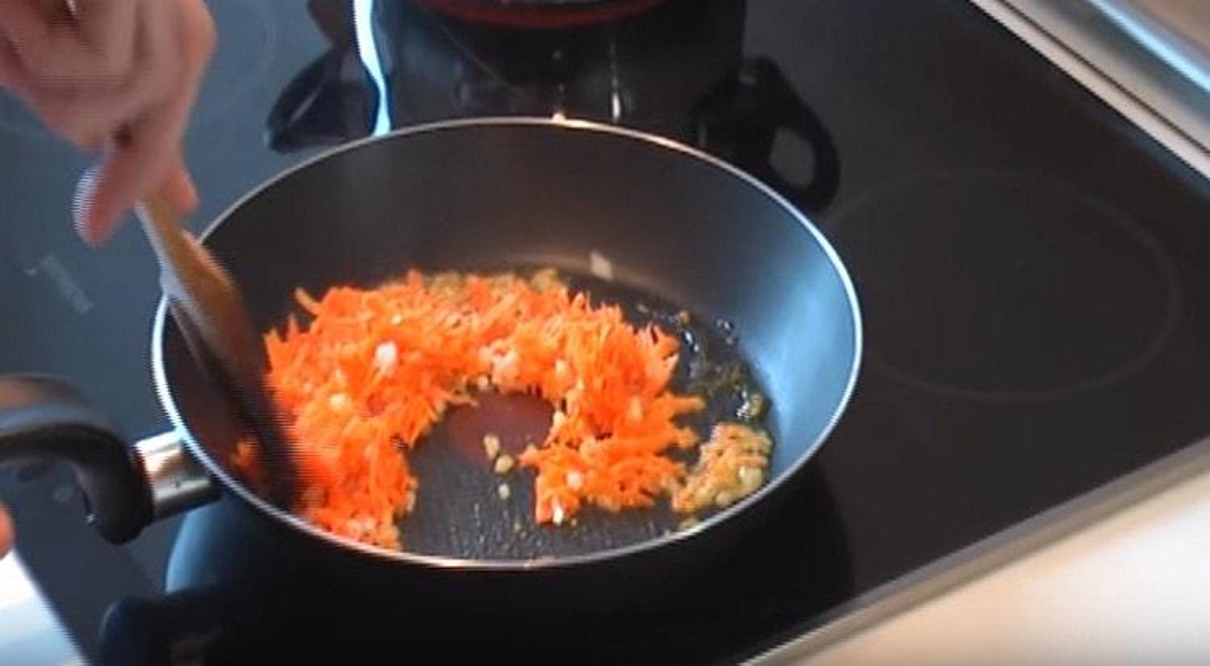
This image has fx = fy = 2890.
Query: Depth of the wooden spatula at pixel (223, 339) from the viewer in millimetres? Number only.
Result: 1043
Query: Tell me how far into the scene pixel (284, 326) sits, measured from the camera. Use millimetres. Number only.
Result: 1171
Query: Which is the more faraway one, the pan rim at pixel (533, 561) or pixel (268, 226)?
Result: pixel (268, 226)
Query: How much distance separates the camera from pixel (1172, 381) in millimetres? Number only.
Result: 1123
